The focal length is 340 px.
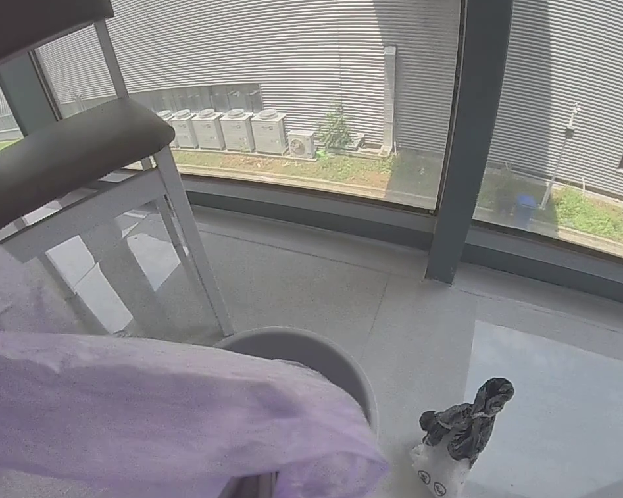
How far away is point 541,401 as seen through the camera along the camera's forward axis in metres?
0.52

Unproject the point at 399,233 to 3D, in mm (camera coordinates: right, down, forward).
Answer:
(216, -38, 831)

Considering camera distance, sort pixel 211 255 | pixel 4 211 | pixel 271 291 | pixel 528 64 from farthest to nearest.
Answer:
pixel 211 255
pixel 271 291
pixel 528 64
pixel 4 211

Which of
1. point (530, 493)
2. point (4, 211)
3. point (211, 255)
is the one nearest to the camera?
point (4, 211)

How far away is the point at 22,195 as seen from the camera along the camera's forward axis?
32.1 centimetres

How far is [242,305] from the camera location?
0.74 metres

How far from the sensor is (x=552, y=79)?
548 mm

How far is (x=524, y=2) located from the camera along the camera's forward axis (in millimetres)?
484

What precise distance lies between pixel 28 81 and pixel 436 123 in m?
1.39

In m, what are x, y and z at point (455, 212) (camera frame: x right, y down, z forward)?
(0.276, -0.071, 0.636)

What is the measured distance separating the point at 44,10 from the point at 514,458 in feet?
3.73

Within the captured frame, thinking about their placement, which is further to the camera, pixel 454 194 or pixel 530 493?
pixel 454 194

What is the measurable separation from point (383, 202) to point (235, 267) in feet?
1.37

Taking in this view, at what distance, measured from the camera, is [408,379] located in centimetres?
58.5

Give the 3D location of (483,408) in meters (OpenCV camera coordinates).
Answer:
(0.225, 0.200, 0.390)

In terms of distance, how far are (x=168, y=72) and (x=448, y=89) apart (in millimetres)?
731

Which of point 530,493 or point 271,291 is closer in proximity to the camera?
point 530,493

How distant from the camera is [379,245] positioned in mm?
861

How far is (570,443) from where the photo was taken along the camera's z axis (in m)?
0.46

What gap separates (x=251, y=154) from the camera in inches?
37.49

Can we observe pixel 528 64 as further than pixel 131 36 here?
No

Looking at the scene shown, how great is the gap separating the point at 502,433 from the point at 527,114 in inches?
23.47

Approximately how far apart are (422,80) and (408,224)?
1.075ft
